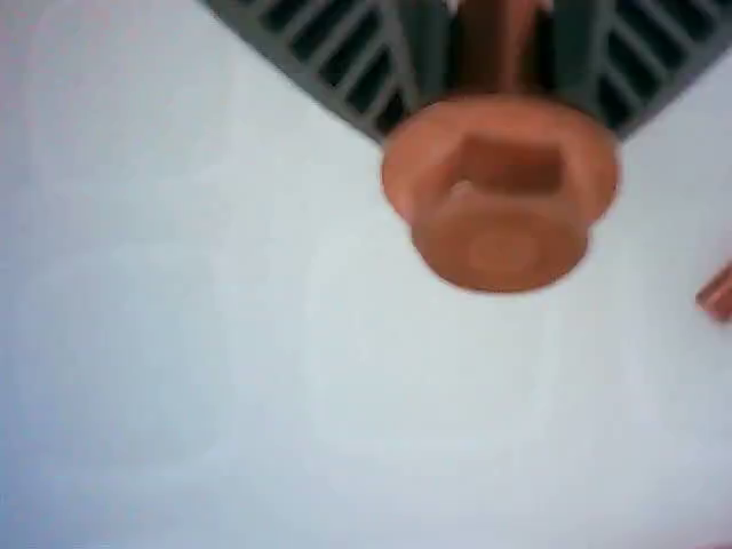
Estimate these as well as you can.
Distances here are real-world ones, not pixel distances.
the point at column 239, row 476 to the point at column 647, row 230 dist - 226 mm
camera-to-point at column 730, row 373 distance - 266 mm
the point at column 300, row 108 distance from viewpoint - 215 mm
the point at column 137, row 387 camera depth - 241 mm
